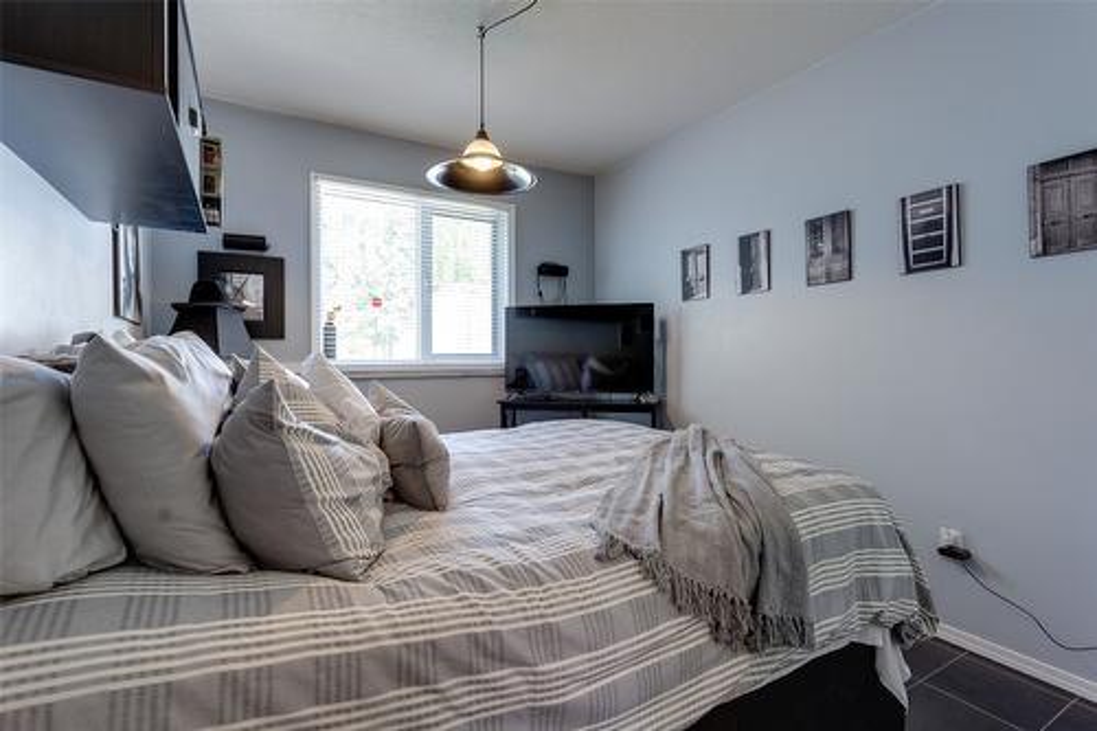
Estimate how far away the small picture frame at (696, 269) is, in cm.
363.6
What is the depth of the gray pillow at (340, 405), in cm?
154.5
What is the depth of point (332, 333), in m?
3.604
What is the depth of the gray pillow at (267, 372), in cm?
128.0
